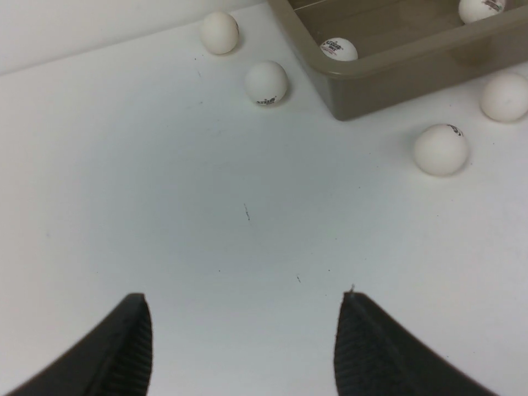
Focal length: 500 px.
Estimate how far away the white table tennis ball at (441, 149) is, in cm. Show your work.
Physical span ≈ 4.0 cm
Edge pixels: (422, 169), (460, 131)
Span in pixels = √((460 − 422)² + (169 − 131)²) = 54 px
Distance from the camera = focal length × physical span / span in pixels = 500 × 4.0 / 54 = 37.0 cm
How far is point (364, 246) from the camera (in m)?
0.379
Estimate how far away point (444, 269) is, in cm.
36.3
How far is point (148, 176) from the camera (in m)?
0.441
